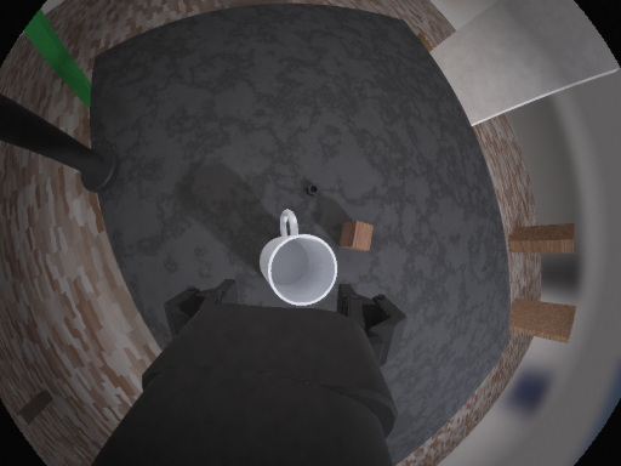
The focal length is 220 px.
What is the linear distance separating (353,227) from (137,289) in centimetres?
38.8

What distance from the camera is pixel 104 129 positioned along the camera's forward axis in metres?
0.257

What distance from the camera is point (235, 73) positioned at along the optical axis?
0.344 m

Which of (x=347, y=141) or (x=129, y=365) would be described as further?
(x=129, y=365)

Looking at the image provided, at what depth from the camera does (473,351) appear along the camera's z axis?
22.04 inches

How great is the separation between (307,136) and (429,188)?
0.327 meters

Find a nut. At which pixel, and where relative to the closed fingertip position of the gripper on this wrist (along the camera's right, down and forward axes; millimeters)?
[315, 187], offset (25, -122, 242)

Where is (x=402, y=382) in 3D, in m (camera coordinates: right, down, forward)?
(0.240, 0.393, 0.444)

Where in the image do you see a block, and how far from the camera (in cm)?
(355, 236), 35.2 cm

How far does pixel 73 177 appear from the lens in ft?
2.292

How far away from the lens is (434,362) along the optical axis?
1.589ft

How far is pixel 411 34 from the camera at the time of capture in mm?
542

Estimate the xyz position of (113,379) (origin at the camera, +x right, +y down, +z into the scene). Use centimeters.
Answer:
(-119.2, 88.4, 71.4)

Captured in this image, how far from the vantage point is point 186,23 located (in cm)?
29.9

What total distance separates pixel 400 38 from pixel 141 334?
5.778 ft

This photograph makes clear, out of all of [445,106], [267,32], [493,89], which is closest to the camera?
[267,32]

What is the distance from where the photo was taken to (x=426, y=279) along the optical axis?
18.42 inches

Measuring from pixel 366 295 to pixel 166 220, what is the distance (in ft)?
1.286

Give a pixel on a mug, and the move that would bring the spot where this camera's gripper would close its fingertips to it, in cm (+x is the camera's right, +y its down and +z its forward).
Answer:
[298,265], offset (-0.4, 1.2, 23.3)

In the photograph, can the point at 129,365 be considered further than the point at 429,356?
Yes
